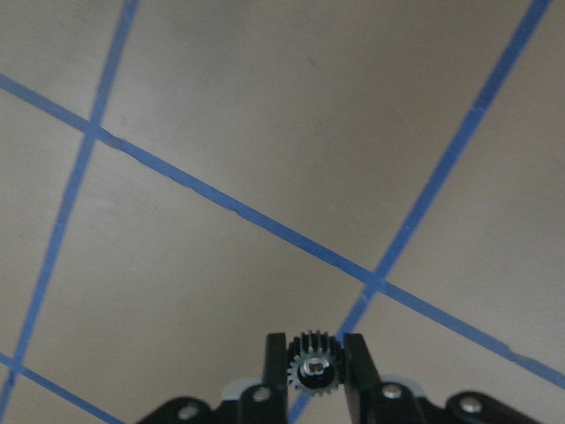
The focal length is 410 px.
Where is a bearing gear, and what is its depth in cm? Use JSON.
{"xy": [314, 352], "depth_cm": 14.2}
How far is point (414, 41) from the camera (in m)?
0.260
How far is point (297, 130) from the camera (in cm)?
28.6
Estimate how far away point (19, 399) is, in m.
0.392
